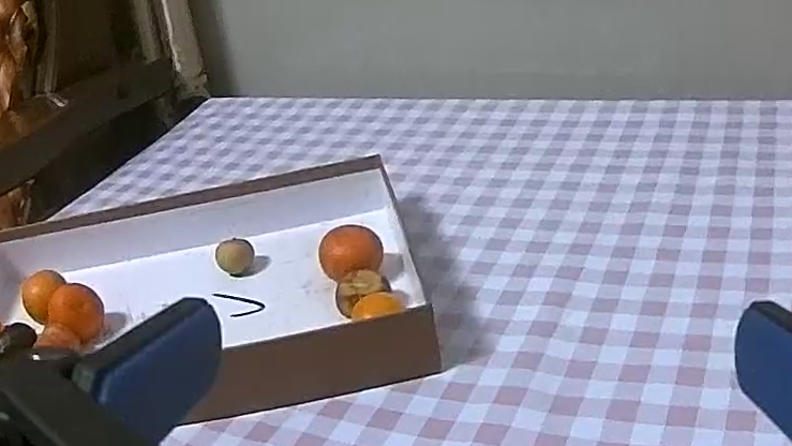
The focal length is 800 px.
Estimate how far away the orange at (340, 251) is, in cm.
52.5
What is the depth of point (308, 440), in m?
0.383
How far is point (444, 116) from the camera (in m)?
0.785
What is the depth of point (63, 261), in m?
0.560
